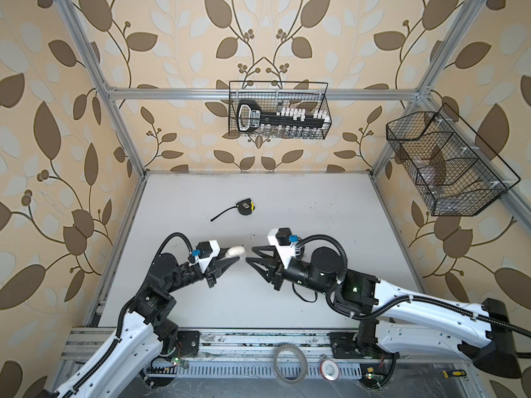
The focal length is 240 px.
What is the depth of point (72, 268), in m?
0.780
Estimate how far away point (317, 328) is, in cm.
78.2
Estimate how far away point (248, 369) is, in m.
0.712
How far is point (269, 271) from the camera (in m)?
0.565
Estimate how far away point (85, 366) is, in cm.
46.2
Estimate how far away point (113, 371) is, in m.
0.482
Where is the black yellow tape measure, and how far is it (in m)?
(245, 207), 1.051 m
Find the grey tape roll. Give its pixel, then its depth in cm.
(295, 348), 70.7 cm
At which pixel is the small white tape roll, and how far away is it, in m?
(328, 367), 0.707 m
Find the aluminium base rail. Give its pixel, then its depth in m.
(216, 345), 0.764 m
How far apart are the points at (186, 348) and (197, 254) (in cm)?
37.1
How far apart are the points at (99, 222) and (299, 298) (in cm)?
77.4
